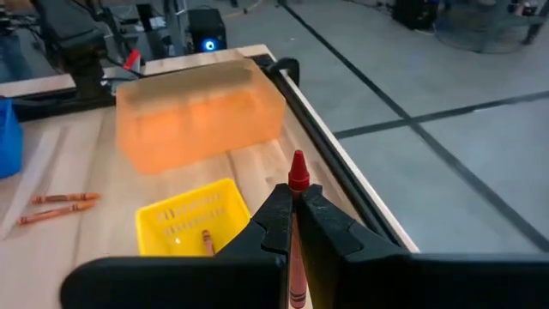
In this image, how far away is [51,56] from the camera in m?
0.482

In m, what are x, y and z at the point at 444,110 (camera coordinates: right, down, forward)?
(1.224, -0.306, 1.967)

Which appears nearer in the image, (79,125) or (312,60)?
(79,125)

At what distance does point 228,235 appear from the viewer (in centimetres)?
34.0

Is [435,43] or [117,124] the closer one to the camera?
[117,124]

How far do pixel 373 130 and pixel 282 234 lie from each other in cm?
187.4

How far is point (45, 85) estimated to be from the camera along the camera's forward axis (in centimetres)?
62.7

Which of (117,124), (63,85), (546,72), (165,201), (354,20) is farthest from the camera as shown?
(354,20)

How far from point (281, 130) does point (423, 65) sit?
8.198 ft

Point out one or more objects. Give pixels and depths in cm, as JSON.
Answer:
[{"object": "red crayon", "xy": [298, 175], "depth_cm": 10.0}]

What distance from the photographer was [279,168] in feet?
1.395

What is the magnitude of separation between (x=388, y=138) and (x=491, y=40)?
207.2cm

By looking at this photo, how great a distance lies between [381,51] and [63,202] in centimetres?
291.3

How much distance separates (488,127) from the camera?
1815 millimetres

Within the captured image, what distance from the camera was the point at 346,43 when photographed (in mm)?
2898

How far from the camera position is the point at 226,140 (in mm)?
436

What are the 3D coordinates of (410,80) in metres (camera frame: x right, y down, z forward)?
(1.143, -0.606, 2.299)

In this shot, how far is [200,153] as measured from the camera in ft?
1.419
